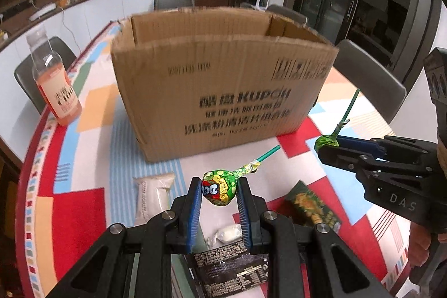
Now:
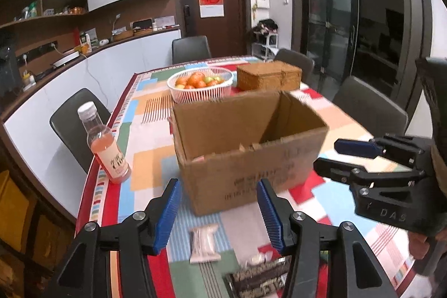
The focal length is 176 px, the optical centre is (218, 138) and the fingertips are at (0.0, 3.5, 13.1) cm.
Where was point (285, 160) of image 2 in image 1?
[278, 79]
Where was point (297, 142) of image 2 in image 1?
[299, 51]
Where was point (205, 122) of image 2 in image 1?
[170, 32]
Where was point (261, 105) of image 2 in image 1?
[246, 26]
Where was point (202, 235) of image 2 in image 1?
[150, 189]
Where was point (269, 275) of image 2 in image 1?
[250, 259]
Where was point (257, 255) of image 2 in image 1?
[232, 226]
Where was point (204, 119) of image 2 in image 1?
[170, 30]
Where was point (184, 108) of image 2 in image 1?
[145, 19]
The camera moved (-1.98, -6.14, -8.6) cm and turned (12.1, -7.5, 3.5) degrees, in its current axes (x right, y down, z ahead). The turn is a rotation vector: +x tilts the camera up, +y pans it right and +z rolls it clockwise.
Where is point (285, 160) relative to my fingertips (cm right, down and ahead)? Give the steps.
Match in image 1: (278, 79)
Lens distortion: too large to triangulate
Estimated depth ≈ 24.7 cm
Right of the camera ≈ 9.9 cm
Down from the camera ≈ 3.3 cm
From the fingertips = (right, down, depth) - fingertips = (9.9, 3.3, 24.7) - (0.0, 3.5, 13.1) = (9.9, -0.2, 11.6) cm
Between the fingers? no
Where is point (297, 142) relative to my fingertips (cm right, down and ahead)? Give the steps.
Match in image 1: (299, 51)
Lens distortion: too large to triangulate
Estimated depth ≈ 22.9 cm
Right of the camera ≈ 11.1 cm
Down from the camera ≈ 0.6 cm
From the fingertips = (right, down, depth) - fingertips = (11.1, 0.6, 22.9) - (0.0, 3.5, 13.1) = (11.1, -2.9, 9.8) cm
Between the fingers? no
